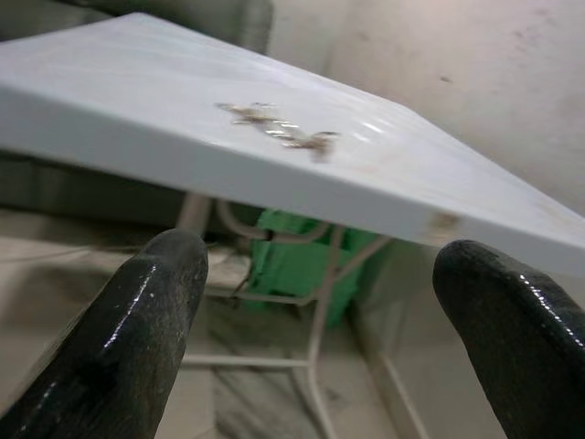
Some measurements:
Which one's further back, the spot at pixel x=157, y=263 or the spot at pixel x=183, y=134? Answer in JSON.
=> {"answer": "spot at pixel x=183, y=134"}
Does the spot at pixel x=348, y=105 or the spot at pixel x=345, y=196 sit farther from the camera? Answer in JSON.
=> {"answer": "spot at pixel x=348, y=105"}
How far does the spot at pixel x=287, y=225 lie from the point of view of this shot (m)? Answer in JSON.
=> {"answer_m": 0.969}
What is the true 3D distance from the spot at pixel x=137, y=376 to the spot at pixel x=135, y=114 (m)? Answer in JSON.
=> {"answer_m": 0.236}
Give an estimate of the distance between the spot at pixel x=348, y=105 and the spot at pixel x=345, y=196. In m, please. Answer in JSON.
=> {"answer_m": 0.471}
